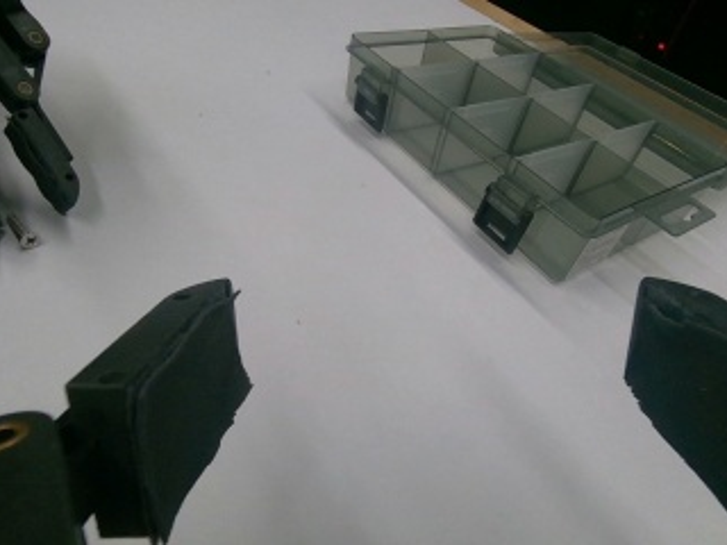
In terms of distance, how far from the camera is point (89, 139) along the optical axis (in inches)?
10.33

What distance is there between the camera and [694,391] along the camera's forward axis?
7.5 cm

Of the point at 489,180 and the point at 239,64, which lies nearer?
the point at 489,180

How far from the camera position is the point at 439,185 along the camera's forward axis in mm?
280

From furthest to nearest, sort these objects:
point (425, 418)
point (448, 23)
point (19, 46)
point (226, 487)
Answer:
1. point (448, 23)
2. point (19, 46)
3. point (425, 418)
4. point (226, 487)

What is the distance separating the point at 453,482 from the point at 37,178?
202 mm

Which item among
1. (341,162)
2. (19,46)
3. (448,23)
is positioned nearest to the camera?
(19,46)

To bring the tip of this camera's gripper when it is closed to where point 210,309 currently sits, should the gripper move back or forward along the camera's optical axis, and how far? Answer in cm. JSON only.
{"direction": "back", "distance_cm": 2.9}

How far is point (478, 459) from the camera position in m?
0.168

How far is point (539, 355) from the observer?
0.204 metres

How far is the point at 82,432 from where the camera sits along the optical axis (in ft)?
0.206

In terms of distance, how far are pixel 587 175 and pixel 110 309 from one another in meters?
0.240

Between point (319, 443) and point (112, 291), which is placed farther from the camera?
point (112, 291)

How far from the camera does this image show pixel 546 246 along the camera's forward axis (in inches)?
9.07

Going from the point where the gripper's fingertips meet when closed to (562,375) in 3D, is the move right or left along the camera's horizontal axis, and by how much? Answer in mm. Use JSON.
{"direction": "right", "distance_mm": 67}

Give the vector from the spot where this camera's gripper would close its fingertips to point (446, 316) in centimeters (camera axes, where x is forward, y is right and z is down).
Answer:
(10.0, 2.1, 1.2)

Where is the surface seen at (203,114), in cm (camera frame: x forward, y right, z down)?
(29.6, -9.4, -9.3)

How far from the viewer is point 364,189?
0.268 metres

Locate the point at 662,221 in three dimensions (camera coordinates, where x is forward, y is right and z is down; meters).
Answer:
(0.224, 0.140, -0.024)

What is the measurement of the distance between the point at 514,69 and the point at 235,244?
23.2 centimetres

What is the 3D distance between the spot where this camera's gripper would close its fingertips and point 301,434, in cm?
8.0

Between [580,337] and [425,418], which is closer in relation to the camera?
[425,418]

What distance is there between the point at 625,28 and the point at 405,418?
6.052 ft

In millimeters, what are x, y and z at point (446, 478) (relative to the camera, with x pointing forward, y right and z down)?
(162, 27, 68)

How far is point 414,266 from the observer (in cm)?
23.1

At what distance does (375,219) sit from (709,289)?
0.180 m

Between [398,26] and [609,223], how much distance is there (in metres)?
0.329
